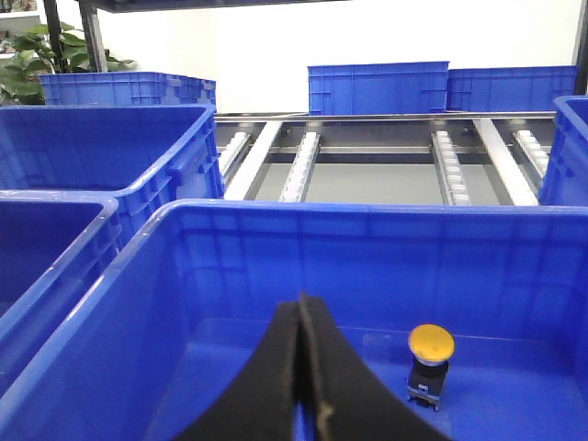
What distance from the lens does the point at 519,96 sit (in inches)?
66.75

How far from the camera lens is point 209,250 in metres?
0.497

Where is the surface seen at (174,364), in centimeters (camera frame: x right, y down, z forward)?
(-12.5, 16.5, 48.6)

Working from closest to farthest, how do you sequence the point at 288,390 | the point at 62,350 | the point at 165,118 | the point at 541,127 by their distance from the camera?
the point at 288,390 < the point at 62,350 < the point at 165,118 < the point at 541,127

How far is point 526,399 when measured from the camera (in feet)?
1.425

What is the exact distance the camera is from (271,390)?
0.244 feet

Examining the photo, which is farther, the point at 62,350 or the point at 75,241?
the point at 75,241

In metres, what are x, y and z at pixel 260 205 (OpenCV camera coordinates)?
(-0.031, -0.005, 0.462)

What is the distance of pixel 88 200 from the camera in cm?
49.2

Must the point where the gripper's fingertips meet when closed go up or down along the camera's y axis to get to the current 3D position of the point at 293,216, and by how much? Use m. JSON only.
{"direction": "up", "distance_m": 0.025}

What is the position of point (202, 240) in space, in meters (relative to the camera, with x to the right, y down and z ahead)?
(-0.096, 0.033, 0.491)

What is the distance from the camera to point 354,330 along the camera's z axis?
51.8 centimetres

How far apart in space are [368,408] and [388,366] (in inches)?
17.36

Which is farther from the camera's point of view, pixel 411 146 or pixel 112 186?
pixel 411 146

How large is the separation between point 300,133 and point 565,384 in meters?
0.816

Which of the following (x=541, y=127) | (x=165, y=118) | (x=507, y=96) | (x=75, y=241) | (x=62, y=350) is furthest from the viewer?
(x=507, y=96)

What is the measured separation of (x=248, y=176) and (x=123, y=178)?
0.235 m

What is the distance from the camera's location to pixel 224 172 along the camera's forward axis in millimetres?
934

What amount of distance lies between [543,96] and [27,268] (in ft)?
5.726

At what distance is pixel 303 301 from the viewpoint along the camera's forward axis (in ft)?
0.365

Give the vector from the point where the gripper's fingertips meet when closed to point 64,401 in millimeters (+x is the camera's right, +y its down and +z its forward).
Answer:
(-158, 100, 196)

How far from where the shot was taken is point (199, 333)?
20.95 inches

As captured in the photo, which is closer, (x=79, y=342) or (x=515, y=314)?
(x=79, y=342)

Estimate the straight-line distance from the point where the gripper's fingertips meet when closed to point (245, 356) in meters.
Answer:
0.408

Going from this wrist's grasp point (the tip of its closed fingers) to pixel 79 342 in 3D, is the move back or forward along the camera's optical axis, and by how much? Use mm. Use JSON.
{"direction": "forward", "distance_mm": 213}

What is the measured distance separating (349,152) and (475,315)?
0.680 metres
